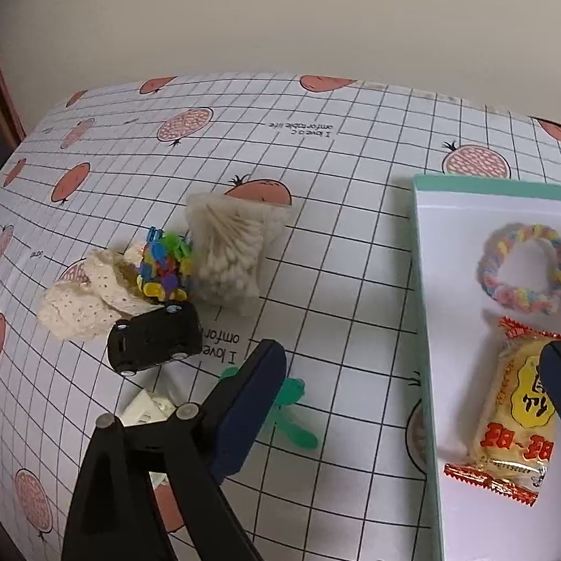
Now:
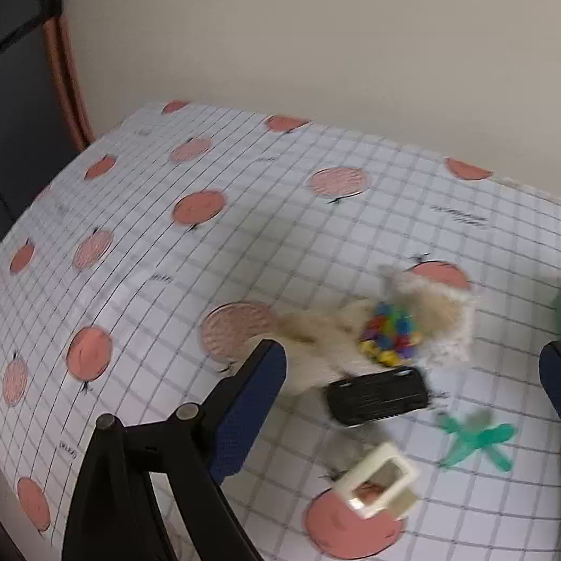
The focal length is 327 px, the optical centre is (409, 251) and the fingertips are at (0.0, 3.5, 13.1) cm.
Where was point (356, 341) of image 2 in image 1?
[122, 275]
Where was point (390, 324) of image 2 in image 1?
[150, 249]
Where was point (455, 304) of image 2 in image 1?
[242, 218]
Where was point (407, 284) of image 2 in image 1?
[193, 204]
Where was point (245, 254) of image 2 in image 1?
[92, 213]
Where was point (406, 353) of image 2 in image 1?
[170, 282]
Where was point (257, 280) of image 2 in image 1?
[95, 235]
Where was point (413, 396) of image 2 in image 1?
[176, 336]
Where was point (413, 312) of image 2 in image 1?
[192, 235]
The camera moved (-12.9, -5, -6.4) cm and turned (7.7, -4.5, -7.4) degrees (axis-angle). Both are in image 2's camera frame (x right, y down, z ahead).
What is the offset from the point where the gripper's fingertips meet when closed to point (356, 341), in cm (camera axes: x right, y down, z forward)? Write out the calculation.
Same point in image 1: (122, 275)
Lens distortion: too large to triangulate
Depth: about 21.7 cm
Right of the camera: about -3.7 cm
Down from the camera: about 6.2 cm
Offset = (right, down, depth) - fingertips = (-3.7, 6.2, 21.7) - (0.0, 3.5, 13.1) = (-3.7, 2.7, 8.6) cm
If I closed now, would that point be between the fingertips? no
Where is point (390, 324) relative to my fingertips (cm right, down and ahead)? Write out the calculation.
Same point in image 1: (150, 249)
Lens distortion: too large to triangulate
Depth: about 22.5 cm
Right of the camera = (x - centre x) * depth / focal length = (390 - 409) * 22.5 / 327 = -1.3 cm
Down from the camera = (y - centre y) * depth / focal length = (324 - 251) * 22.5 / 327 = 5.0 cm
Offset = (right, down, depth) - fingertips = (-1.3, 5.0, 22.5) - (0.0, 3.5, 13.1) = (-1.3, 1.5, 9.4) cm
If I closed now, would that point be between the fingertips? no
